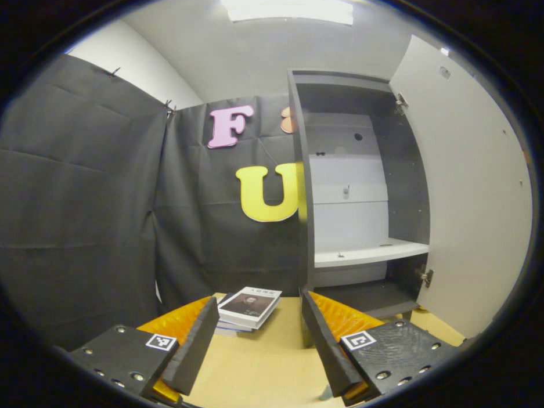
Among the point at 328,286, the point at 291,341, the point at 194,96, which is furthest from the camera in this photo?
the point at 194,96

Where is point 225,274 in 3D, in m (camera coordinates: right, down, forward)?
(-0.219, 0.387, 0.814)

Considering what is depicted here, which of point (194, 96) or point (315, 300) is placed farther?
point (194, 96)

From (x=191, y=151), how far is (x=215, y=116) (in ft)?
0.897

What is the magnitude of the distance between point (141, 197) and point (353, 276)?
1.076 meters

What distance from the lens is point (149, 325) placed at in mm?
77

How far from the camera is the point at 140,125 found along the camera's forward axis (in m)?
0.830

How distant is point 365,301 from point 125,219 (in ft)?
3.556

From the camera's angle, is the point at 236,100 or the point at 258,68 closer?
the point at 236,100

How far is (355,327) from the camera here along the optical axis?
0.281 feet

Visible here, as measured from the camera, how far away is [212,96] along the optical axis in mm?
2026

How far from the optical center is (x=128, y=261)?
0.654 meters

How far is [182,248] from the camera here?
80.1 cm

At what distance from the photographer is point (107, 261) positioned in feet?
1.933

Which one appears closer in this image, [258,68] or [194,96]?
[258,68]

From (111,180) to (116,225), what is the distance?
10.68 inches

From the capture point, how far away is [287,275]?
2.646 ft

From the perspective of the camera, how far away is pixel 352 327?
3.40 inches

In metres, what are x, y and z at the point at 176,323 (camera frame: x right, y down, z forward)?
(-0.063, 0.093, 0.090)

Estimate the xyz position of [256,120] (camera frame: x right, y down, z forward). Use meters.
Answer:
(-0.071, -0.493, 0.874)

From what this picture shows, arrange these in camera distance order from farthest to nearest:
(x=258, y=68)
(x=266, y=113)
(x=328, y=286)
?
(x=258, y=68) → (x=266, y=113) → (x=328, y=286)

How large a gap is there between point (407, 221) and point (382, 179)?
0.881ft

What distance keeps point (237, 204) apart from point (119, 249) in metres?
0.650
